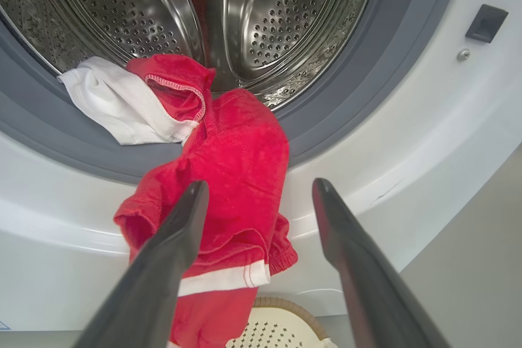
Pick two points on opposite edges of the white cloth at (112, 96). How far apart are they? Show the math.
True size ≈ 11.2 cm
Opposite edges: (75, 68), (171, 142)
Apparent size = √((171 - 75)² + (142 - 68)²) = 121 px
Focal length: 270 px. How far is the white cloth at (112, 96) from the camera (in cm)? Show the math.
Depth = focal length · true size / apparent size = 270 · 11.2 / 121 = 25.0 cm
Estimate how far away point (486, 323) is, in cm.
53.1
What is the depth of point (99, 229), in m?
0.264
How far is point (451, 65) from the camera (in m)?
0.196
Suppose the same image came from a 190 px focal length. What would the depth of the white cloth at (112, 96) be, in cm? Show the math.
Depth = focal length · true size / apparent size = 190 · 11.2 / 121 = 17.6 cm
